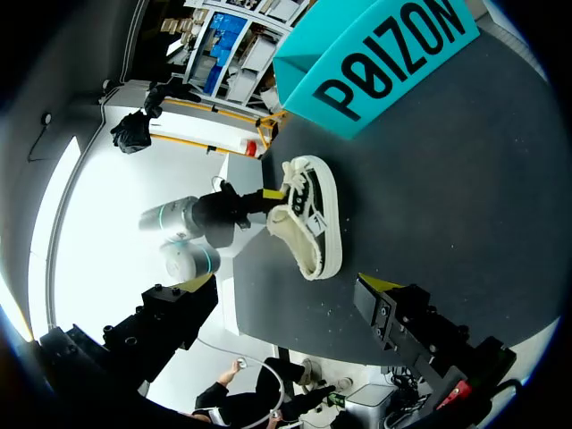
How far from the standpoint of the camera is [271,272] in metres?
0.535

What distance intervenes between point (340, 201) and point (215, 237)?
0.247 meters

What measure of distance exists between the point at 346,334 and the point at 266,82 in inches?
104.13

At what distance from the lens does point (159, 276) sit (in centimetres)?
130.3

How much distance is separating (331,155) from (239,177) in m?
0.365

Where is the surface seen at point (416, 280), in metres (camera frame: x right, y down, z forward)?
(0.173, 0.091, 0.194)

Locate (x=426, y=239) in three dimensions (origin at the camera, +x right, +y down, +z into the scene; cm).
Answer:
(18.2, 3.5, 19.4)

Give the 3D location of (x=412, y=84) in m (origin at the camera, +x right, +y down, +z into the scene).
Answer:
(0.208, -0.211, 0.206)

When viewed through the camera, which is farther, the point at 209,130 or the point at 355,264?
the point at 209,130

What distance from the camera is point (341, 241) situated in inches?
12.95

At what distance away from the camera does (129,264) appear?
1.175m

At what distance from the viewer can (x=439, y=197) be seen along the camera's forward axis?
184 millimetres

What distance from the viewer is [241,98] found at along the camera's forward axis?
200.1cm

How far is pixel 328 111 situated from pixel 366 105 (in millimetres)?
69

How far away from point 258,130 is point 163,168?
3.938 feet

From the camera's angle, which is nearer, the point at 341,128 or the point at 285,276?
the point at 341,128

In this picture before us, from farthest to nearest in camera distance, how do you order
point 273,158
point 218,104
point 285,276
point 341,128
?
1. point 218,104
2. point 273,158
3. point 285,276
4. point 341,128

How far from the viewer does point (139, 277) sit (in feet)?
3.918

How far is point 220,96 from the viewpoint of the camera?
2.049m

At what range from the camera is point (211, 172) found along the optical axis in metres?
1.916

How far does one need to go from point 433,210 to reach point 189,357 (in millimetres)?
1888

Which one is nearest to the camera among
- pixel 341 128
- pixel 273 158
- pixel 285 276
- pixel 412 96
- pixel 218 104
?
pixel 412 96
